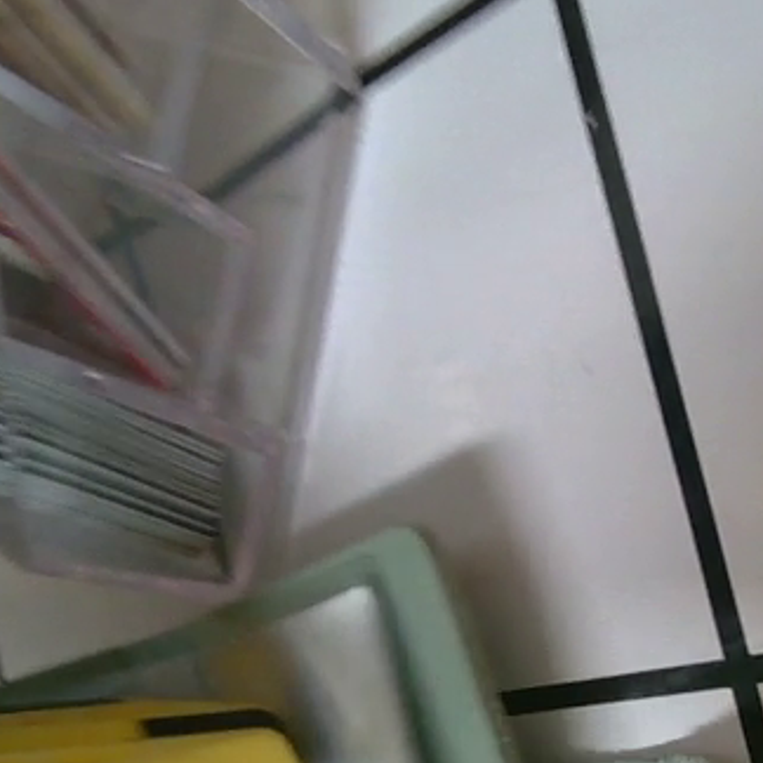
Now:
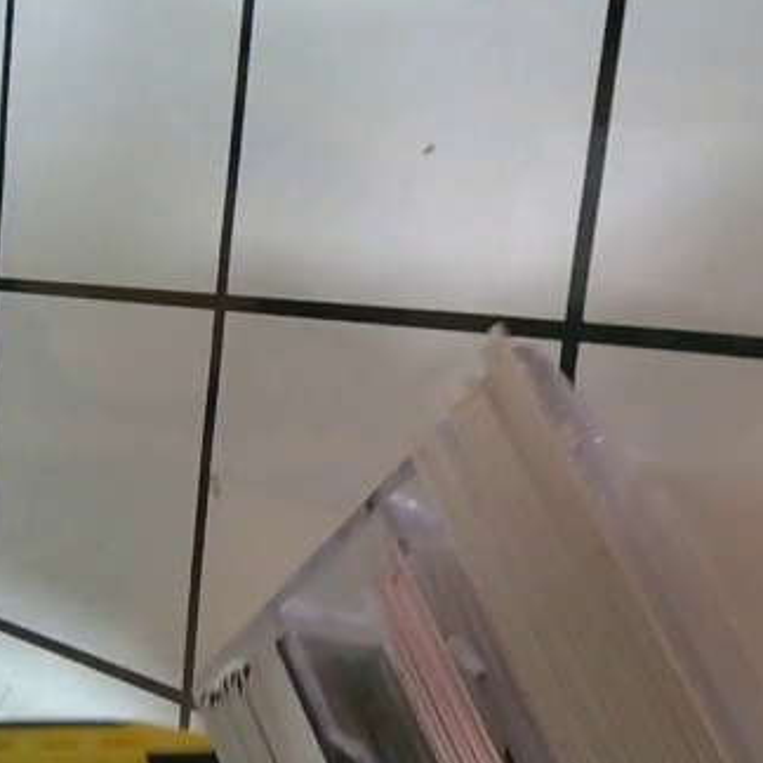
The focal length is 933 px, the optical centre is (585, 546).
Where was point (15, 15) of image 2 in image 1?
out of view
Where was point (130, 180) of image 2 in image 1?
out of view
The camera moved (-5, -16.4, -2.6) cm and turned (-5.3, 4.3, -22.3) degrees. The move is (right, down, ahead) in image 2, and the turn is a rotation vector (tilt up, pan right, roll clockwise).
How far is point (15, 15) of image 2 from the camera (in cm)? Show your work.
Match in image 1: out of view, so can't triangulate
Depth by eye ≈ 26.0 cm
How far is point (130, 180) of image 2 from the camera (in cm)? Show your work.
Match in image 1: out of view, so can't triangulate
Depth by eye ≈ 23.9 cm
